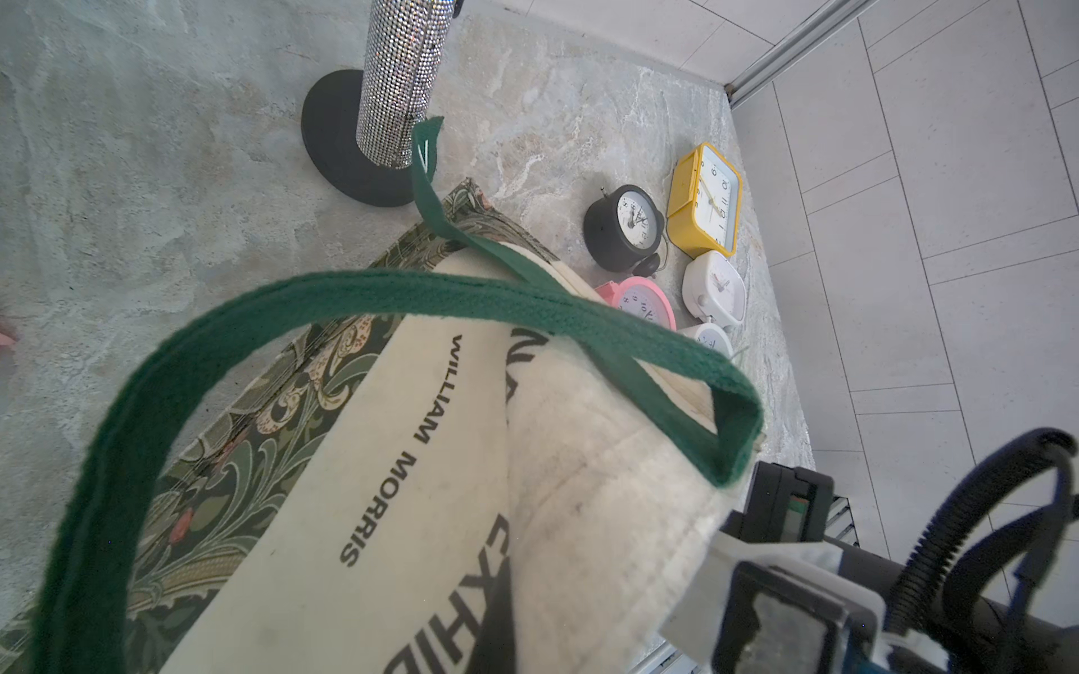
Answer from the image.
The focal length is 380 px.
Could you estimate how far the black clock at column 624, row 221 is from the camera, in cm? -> 44.1 cm.
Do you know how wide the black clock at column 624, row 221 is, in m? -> 0.100 m.
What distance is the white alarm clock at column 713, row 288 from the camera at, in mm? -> 512 mm.
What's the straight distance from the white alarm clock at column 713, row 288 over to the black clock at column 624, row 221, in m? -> 0.171 m.
